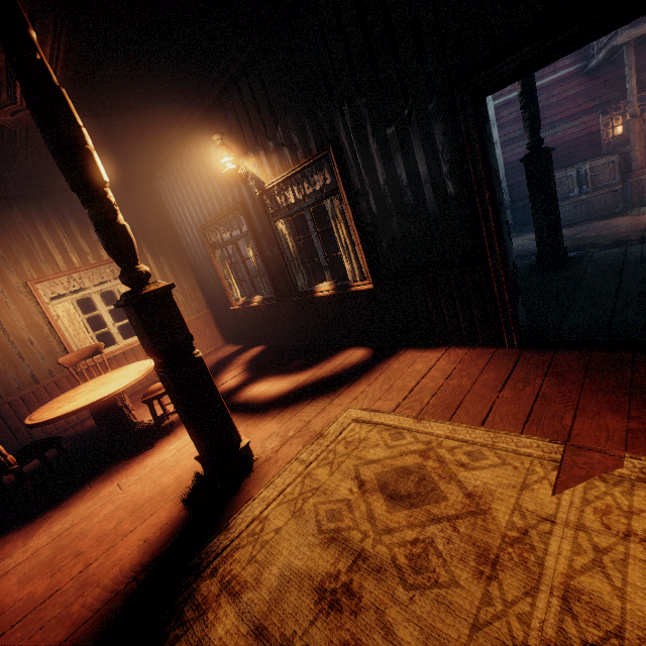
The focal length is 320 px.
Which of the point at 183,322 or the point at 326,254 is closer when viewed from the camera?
the point at 183,322

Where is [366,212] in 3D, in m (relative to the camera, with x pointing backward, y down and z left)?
(-3.66, -1.25, -0.50)

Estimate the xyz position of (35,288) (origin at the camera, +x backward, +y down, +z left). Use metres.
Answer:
(-5.27, -0.57, 4.69)

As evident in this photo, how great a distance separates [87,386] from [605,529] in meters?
5.12

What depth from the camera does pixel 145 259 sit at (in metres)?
6.48

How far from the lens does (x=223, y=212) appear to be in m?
5.34

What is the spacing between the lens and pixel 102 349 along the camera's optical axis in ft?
16.0

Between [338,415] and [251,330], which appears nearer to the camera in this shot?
[338,415]

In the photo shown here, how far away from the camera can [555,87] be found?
11945mm

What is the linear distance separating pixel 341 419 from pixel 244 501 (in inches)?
40.3

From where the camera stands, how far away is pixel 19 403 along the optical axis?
511cm

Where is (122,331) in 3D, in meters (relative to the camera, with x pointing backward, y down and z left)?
(-24.14, 0.64, 14.97)

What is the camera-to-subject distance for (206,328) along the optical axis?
7.24 metres

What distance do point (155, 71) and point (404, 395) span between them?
14.9 ft

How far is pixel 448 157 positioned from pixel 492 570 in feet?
9.75

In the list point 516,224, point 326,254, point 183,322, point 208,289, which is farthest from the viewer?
point 516,224

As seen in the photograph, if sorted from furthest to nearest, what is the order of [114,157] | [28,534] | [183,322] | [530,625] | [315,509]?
[114,157] > [28,534] > [183,322] > [315,509] > [530,625]

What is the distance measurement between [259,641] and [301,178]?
161 inches

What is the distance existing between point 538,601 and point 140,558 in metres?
2.35

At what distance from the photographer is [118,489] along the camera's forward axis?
3.14 meters

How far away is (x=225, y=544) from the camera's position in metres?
2.04

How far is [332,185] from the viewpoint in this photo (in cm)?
1623
